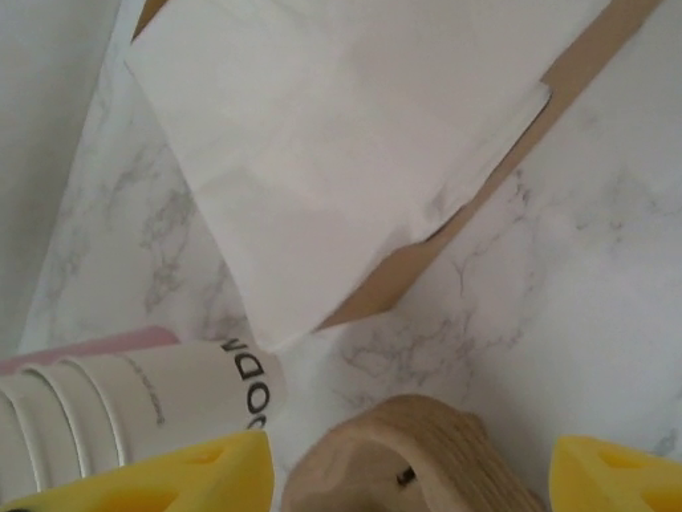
Distance of the brown cup carrier from the gripper fingertips? Tell me briefly.
Estimated at 161 millimetres.

does the tool need to go right to center on the napkin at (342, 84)
Answer yes or no.
No.

How much more must the gripper move forward for its fingers to be level with the napkin? Tell me briefly.
Around 171 millimetres to go.

In the wrist image, what vertical offset does the napkin have from the end effector's pointing axis? Tell me briefly.
Nudge it 41 millimetres up.

